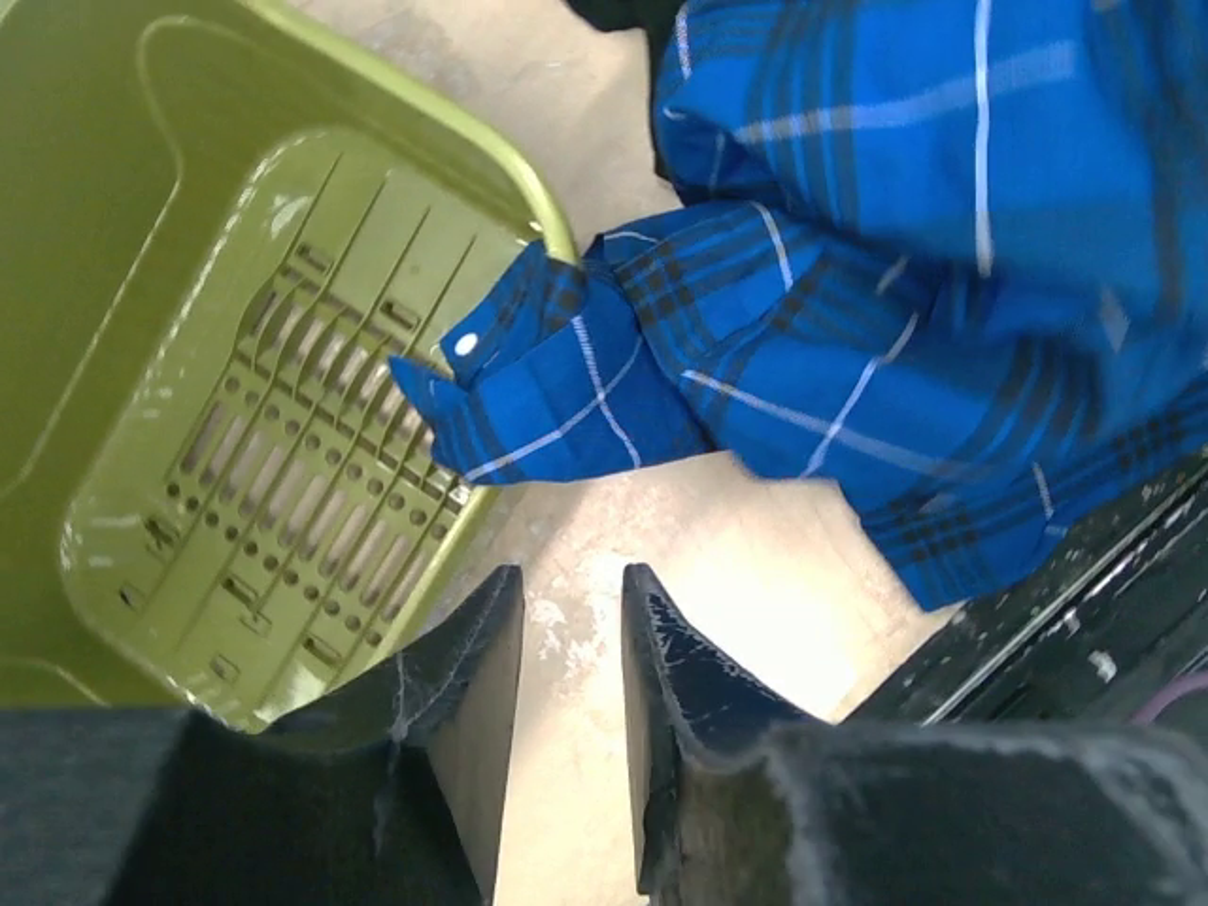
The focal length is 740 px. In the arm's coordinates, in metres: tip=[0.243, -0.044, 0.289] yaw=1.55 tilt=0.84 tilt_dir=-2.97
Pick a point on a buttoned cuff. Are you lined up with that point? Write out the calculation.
Buttoned cuff: pixel (520, 378)
Where the gripper would land if lowered straight down: (693, 499)
Gap right in the image ≈ -0.043 m
Gap up in the image ≈ 0.051 m
Image right, in the arm's axes = (cos(yaw), sin(yaw)) = (cos(1.55), sin(1.55)) = (0.021, 1.000)
Image up, in the arm's axes = (-sin(yaw), cos(yaw)) = (-1.000, 0.021)
Move = gap right × image right + gap up × image up = -0.043 × (0.021, 1.000) + 0.051 × (-1.000, 0.021) = (-0.052, -0.042) m
Goal = tip + move = (0.243, -0.044) + (-0.052, -0.042) = (0.191, -0.086) m
Length of the move = √((-0.052)² + (-0.042)²) = 0.067 m
Lined up (within 0.02 m)? 0.067 ≥ 0.02, so no
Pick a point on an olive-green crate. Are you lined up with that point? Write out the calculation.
Olive-green crate: pixel (116, 227)
Where the gripper would land if lowered straight down: (693, 499)
Gap right in the image ≈ -0.294 m
Gap up in the image ≈ 0.143 m
Image right, in the arm's axes = (cos(yaw), sin(yaw)) = (cos(1.55), sin(1.55)) = (0.021, 1.000)
Image up, in the arm's axes = (-sin(yaw), cos(yaw)) = (-1.000, 0.021)
Move = gap right × image right + gap up × image up = -0.294 × (0.021, 1.000) + 0.143 × (-1.000, 0.021) = (-0.149, -0.291) m
Goal = tip + move = (0.243, -0.044) + (-0.149, -0.291) = (0.094, -0.335) m
Length of the move = √((-0.149)² + (-0.291)²) = 0.327 m
Lined up (within 0.02 m)? 0.327 ≥ 0.02, so no
